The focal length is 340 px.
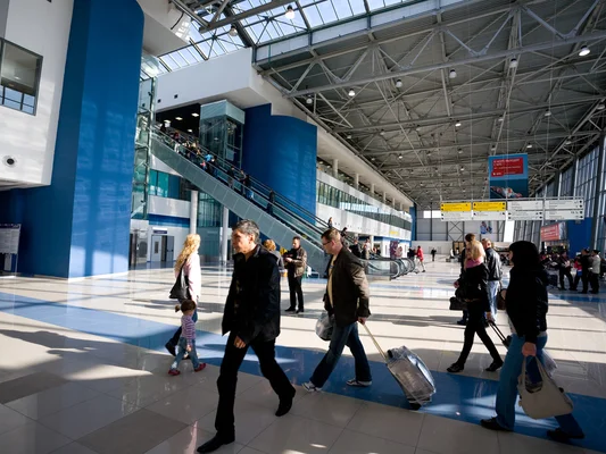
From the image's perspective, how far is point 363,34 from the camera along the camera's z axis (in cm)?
1493

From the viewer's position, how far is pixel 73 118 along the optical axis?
459 inches

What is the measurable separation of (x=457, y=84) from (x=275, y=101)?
10.6 meters

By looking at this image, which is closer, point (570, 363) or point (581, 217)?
point (570, 363)

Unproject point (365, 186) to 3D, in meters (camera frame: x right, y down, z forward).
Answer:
(7.78, -5.01, 41.89)

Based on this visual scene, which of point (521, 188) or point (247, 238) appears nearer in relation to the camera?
point (247, 238)

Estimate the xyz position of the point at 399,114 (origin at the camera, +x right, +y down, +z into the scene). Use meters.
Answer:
(6.77, -7.91, 23.57)

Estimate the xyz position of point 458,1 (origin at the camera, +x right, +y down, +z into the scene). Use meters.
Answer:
(5.91, -8.55, 12.70)

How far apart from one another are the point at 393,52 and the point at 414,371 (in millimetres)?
17322

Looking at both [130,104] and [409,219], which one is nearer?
[130,104]

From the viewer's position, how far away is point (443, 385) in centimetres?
360

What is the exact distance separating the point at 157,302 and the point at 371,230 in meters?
30.5

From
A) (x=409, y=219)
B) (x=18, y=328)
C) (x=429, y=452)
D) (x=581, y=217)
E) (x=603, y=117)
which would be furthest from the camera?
(x=409, y=219)

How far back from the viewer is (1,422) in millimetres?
2737

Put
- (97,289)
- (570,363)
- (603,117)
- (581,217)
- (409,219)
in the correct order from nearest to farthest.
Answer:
(570,363) < (97,289) < (581,217) < (603,117) < (409,219)

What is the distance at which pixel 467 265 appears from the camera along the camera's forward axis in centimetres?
475

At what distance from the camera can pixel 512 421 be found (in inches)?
104

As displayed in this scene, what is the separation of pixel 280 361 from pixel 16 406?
2.52 m

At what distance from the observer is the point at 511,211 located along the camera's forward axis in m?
16.1

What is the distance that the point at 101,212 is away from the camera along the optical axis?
1228 cm

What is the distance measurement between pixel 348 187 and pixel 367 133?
6.15 meters

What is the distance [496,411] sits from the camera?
8.94 feet

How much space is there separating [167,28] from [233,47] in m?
5.69
